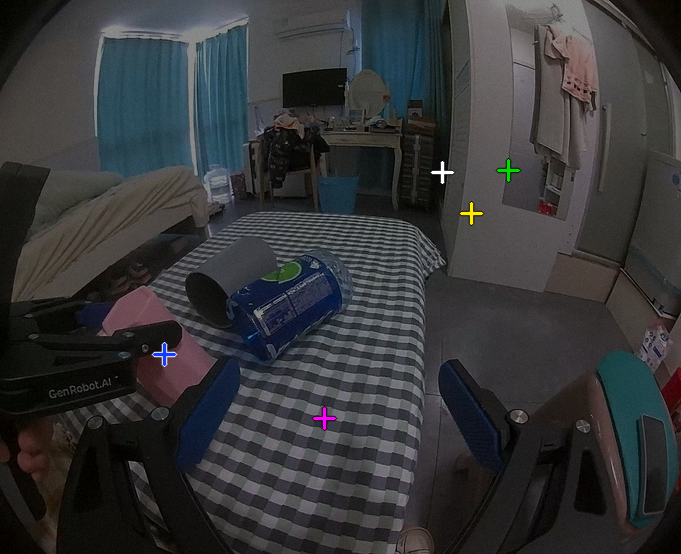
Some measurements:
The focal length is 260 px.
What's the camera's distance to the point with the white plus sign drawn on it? 207.7 centimeters
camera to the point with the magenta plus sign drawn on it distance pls 18.4 centimeters
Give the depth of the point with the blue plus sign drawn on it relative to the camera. 14.3 centimeters
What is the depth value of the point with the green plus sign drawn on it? 96.6 centimeters
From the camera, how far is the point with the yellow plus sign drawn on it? 112.4 centimeters
